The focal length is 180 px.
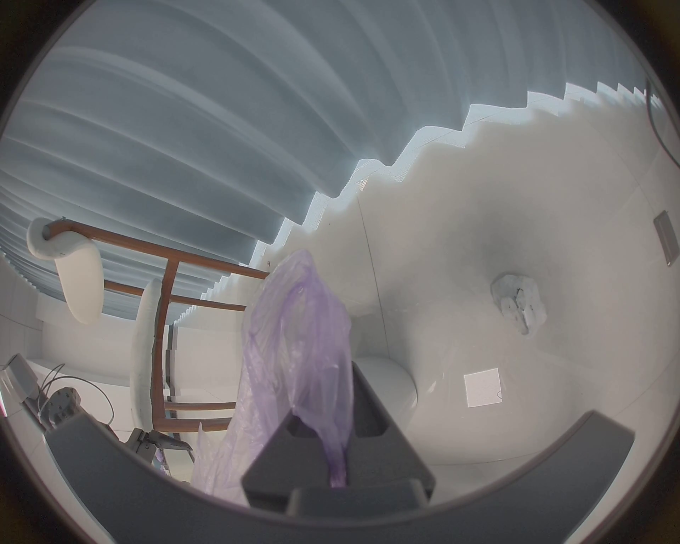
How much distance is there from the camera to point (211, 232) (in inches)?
27.34

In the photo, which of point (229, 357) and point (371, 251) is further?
point (229, 357)

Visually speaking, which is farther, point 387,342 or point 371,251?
point 371,251

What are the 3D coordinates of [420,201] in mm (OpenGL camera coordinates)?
(204, 181, -429)

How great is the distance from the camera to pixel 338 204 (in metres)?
0.60

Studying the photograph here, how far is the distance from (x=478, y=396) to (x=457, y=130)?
2.082 feet

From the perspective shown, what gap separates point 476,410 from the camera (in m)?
0.24

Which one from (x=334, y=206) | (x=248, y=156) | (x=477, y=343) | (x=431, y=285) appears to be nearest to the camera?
(x=477, y=343)

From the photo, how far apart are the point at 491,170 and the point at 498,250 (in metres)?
0.21

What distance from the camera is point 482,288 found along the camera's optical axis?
0.30m

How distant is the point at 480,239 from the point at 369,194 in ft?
1.10

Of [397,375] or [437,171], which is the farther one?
[437,171]

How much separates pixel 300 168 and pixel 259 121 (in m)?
0.16

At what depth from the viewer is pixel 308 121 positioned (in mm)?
388

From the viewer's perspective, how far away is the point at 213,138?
0.36 metres

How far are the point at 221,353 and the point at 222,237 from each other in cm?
68.0

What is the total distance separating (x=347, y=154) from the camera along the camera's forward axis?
516mm

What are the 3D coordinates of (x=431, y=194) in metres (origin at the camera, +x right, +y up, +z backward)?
(0.231, 0.195, -0.413)

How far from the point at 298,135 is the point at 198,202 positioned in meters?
0.43

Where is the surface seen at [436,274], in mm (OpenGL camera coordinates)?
(207, -4, -370)

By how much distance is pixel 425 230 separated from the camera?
404mm

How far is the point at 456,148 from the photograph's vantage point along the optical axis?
393 millimetres

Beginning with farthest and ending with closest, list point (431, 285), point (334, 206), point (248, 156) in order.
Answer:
point (334, 206) > point (248, 156) > point (431, 285)
